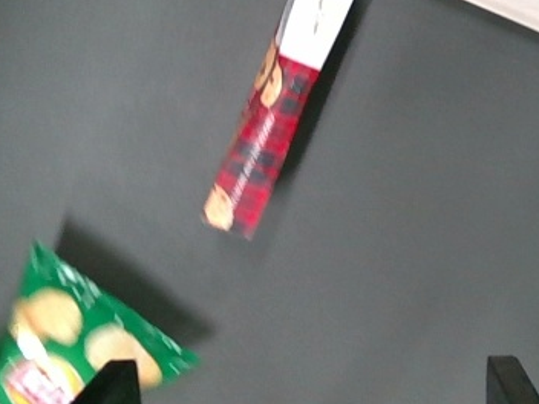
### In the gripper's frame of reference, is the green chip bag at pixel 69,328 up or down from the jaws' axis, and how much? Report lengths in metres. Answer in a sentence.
The TCP, moving up or down in the tool frame to center on the green chip bag at pixel 69,328, needs to go 0.134 m down.

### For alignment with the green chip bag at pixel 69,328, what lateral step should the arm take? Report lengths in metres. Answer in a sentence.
With respect to the gripper tips, the lateral displacement of the green chip bag at pixel 69,328 is 0.221 m to the left.

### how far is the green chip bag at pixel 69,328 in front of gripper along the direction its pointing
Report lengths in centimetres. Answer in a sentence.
The gripper's remaining advance to be level with the green chip bag at pixel 69,328 is 31.1 cm.

